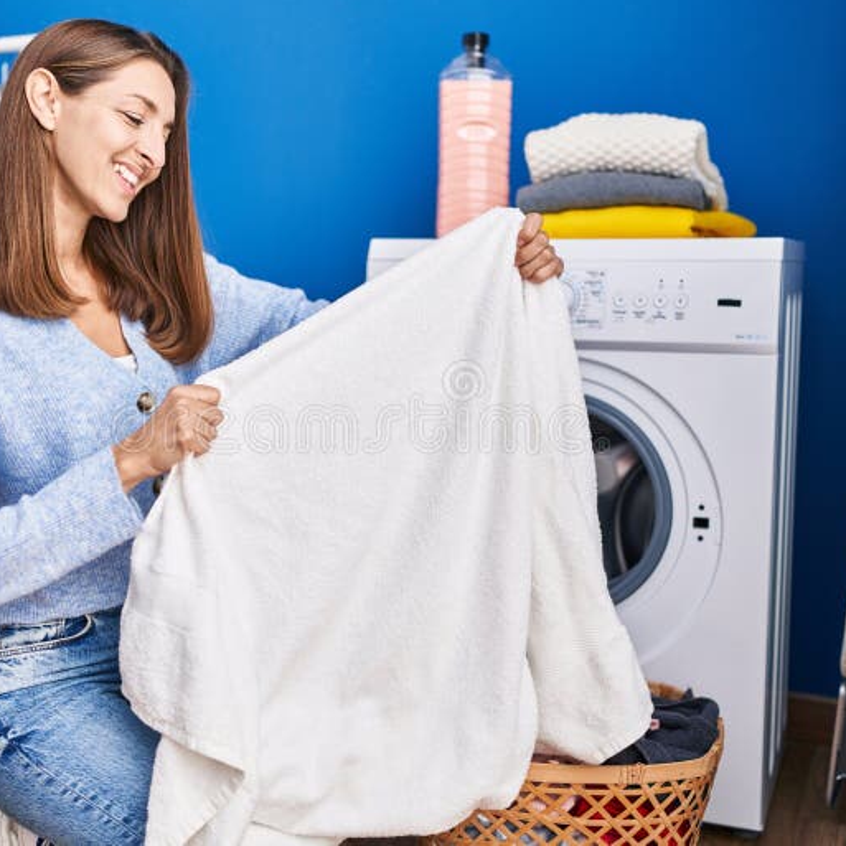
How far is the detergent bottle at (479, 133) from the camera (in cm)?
210.2
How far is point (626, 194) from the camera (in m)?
1.82
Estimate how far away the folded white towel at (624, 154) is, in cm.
184.6
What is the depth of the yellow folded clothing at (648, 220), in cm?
181.9
